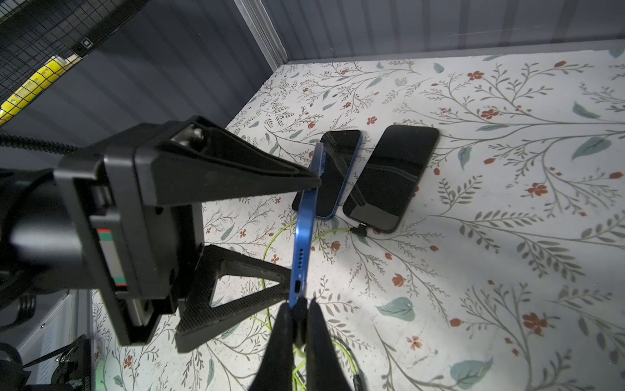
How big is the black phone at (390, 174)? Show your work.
Physical size ~ 14.7 cm
Edge pixels: (366, 224), (414, 126)
Size in pixels = sqrt((414 - 366)**2 + (224 - 126)**2) = 109 px
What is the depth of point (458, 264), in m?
0.203
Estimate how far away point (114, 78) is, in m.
0.466
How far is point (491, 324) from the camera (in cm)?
17.3
